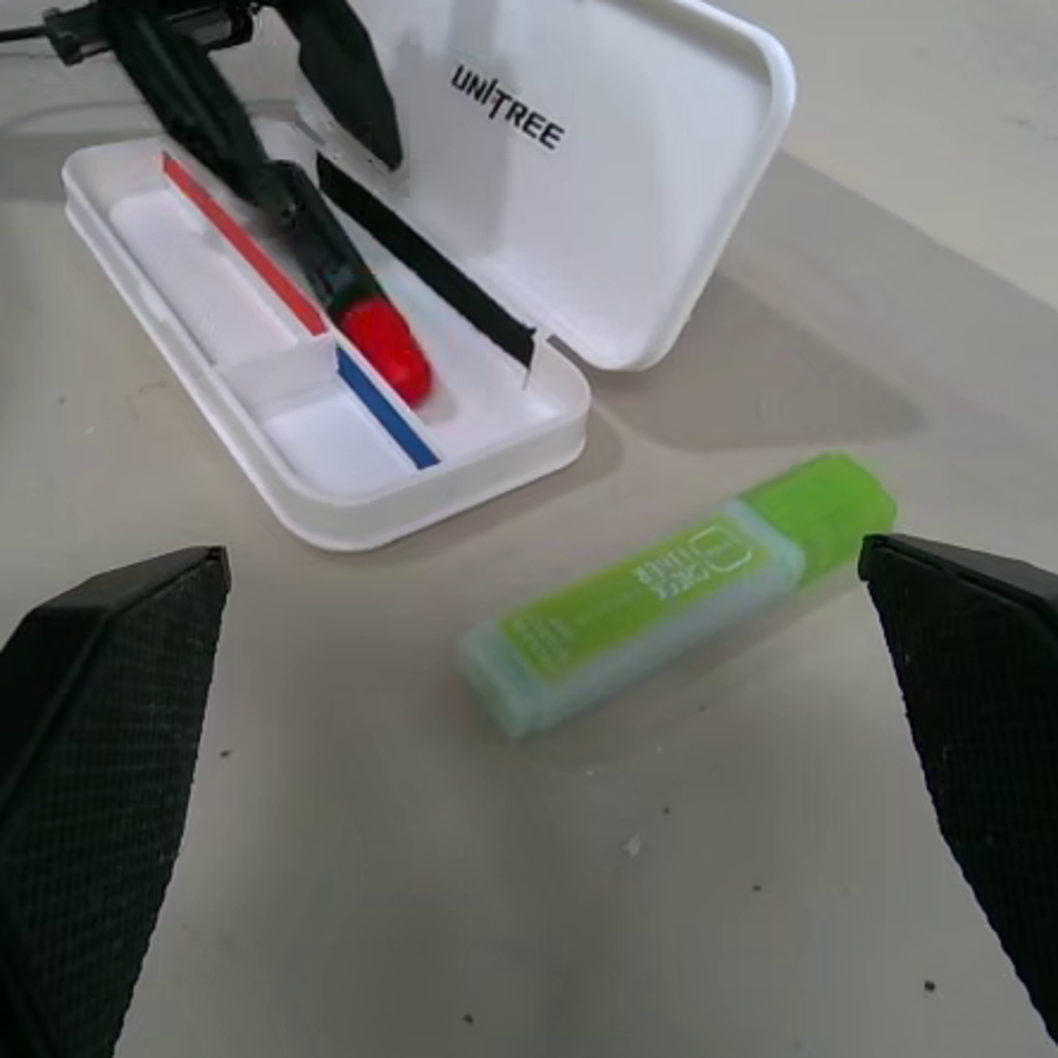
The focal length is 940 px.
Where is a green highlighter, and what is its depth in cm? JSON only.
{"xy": [551, 658], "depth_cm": 18.1}
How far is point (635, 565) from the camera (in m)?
0.200
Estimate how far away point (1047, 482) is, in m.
0.246
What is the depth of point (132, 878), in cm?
7.3
